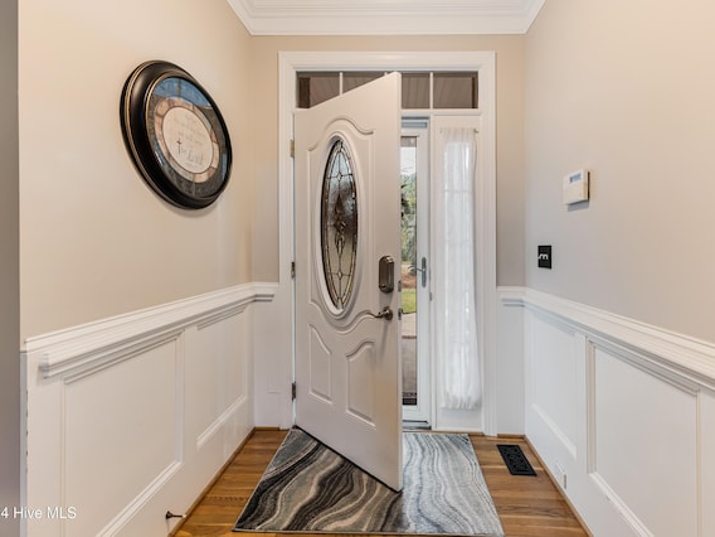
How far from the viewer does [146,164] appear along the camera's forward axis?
134cm

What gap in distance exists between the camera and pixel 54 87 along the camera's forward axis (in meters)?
1.02

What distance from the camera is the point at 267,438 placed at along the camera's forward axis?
2.26 metres

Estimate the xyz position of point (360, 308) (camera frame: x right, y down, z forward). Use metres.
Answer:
(0.02, 0.20, 1.90)

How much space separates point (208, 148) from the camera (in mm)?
1728

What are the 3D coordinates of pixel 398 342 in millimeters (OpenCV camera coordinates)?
(192, 343, 1729)

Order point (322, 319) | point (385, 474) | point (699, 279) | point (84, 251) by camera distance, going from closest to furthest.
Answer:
point (699, 279) < point (84, 251) < point (385, 474) < point (322, 319)

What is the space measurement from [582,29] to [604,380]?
1.43 meters

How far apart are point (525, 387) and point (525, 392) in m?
0.03

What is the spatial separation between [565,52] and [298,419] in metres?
2.41

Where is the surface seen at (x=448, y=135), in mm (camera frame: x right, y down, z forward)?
(549, -796, 2217)

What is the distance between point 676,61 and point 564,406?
4.62 feet

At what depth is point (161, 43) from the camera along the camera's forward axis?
147 cm

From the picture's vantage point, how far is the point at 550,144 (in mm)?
1847

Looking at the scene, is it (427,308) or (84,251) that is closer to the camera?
(84,251)

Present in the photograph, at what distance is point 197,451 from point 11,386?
92cm

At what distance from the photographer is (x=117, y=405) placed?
1.24 m

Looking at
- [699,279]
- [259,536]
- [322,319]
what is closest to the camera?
[699,279]

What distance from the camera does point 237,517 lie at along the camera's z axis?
161cm

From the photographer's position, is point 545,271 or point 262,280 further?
point 262,280

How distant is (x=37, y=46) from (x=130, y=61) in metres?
0.36

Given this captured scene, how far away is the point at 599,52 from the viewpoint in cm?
140

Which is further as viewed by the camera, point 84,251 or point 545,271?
point 545,271
